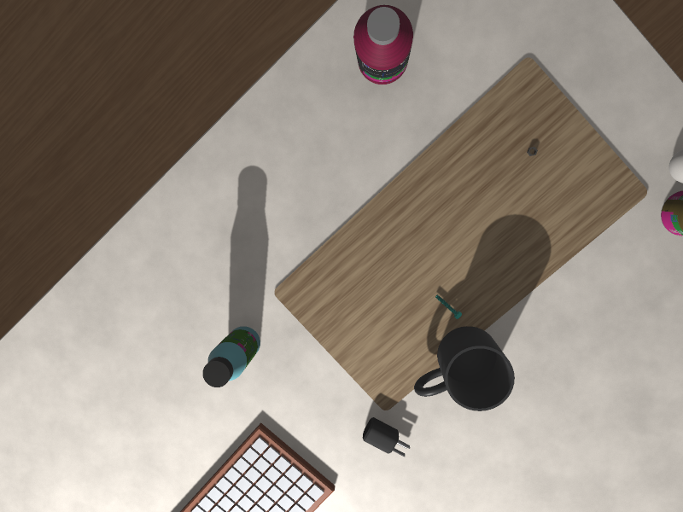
Tell me which of the bottle at <382, 43> and the charger at <382, 436> is more distant from the lens.
the charger
How long would a straight line from the charger at <382, 436> to the bottle at <382, 43> be? Answer in centimetres. Roughly is fine.
45 cm
Tell me: point <104, 36> or the mug at <470, 371>, which is nearer the camera?
the mug at <470, 371>
How far is it from point <327, 493> over to the mug at <470, 371>? Answer in centimetres. Roughly is fine.
25 cm
